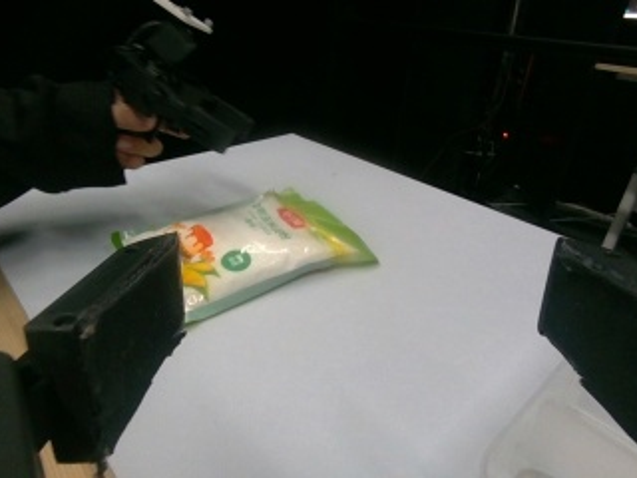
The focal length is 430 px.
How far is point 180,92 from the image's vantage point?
0.407 m

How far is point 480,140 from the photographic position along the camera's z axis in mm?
2001

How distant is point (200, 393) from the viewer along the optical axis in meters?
0.289

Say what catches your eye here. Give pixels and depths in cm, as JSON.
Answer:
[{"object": "snack bag", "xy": [245, 255], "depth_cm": 37.8}]

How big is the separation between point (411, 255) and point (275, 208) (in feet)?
0.494

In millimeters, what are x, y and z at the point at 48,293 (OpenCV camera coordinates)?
(-231, 47, 369)

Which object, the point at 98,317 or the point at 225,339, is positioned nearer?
the point at 98,317

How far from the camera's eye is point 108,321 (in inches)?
2.66

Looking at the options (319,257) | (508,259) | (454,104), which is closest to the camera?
(319,257)

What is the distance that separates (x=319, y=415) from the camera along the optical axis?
0.279 meters

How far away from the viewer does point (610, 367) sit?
76mm

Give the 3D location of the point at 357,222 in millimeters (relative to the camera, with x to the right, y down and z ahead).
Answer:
(46, -20, 515)

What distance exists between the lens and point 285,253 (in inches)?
15.30

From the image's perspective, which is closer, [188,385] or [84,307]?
[84,307]

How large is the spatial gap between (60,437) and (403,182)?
602mm

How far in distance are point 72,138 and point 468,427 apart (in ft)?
1.282

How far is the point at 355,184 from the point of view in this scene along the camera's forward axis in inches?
24.23

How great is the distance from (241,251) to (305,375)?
0.419 ft
